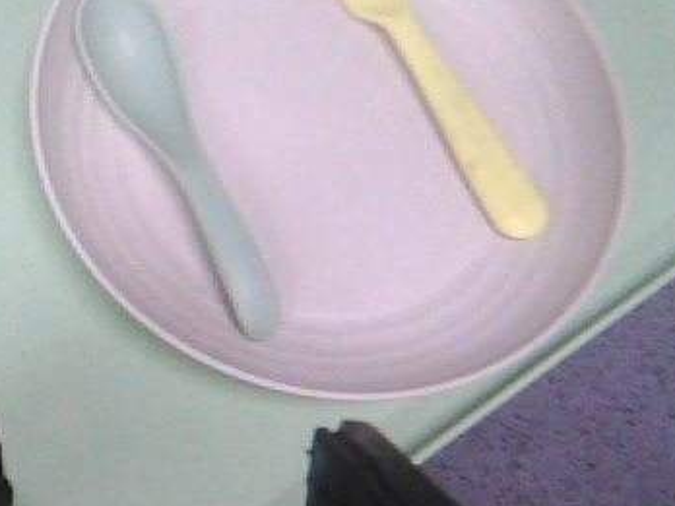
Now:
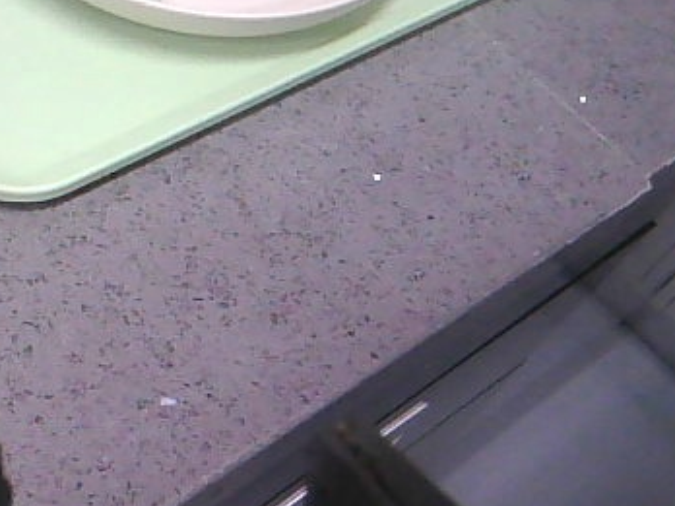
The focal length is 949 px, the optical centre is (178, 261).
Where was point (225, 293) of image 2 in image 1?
out of view
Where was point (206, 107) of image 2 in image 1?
hidden
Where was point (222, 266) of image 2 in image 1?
out of view
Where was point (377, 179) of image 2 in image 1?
out of view
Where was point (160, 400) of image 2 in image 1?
out of view
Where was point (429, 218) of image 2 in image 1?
out of view
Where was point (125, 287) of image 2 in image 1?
out of view
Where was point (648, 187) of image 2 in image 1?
out of view
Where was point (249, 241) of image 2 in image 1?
out of view
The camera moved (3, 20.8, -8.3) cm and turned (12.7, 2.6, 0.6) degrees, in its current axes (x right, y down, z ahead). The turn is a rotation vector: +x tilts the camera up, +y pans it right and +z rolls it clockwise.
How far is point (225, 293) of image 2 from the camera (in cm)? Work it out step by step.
Match in image 1: out of view, so can't triangulate
Estimated depth ≈ 34.6 cm
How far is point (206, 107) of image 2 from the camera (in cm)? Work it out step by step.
Match in image 1: hidden, so can't triangulate
Estimated depth ≈ 39.2 cm
